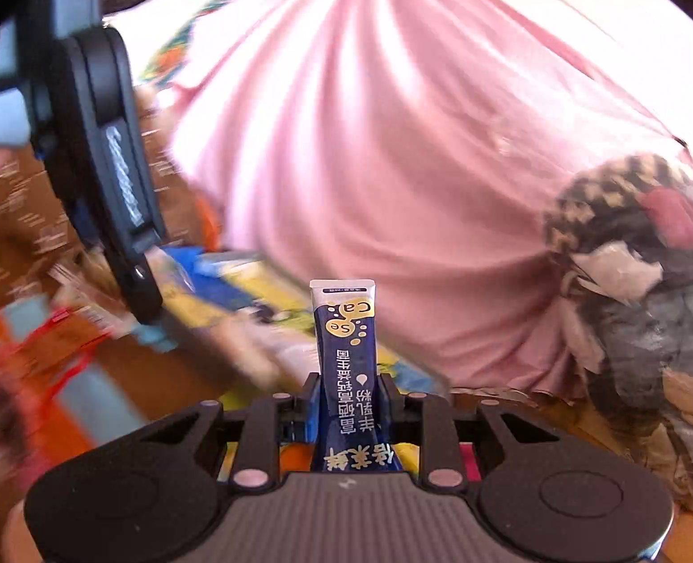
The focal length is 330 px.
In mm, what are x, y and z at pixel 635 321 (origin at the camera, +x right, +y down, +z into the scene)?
(331, 39, 272)

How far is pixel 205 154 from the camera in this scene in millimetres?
543

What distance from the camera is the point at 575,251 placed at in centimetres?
35.6

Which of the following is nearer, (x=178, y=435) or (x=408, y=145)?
(x=178, y=435)

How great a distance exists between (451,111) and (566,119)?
0.230 meters

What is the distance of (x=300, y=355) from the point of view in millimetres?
259

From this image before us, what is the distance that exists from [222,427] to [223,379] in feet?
0.617

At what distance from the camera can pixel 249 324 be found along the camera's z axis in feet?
0.903

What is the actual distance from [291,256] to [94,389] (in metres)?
0.369

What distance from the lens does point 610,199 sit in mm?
294

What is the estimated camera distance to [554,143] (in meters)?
0.412

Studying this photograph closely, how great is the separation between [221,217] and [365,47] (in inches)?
17.46

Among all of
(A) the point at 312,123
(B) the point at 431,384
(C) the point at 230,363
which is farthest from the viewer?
(A) the point at 312,123

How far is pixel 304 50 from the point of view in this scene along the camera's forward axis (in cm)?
56.8

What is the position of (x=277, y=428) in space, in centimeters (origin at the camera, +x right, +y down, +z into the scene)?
(-1.7, 3.6, 7.5)

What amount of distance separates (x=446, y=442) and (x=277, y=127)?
599 mm

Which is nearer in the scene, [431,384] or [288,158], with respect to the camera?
[431,384]

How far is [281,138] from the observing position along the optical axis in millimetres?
549

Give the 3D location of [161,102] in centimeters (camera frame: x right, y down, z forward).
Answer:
(-41.0, -40.6, 57.7)

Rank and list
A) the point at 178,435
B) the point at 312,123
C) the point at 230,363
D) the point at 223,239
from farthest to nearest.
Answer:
1. the point at 312,123
2. the point at 223,239
3. the point at 230,363
4. the point at 178,435

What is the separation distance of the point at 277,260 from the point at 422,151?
311 millimetres

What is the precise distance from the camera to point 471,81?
53.4cm

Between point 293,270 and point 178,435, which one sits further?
point 293,270
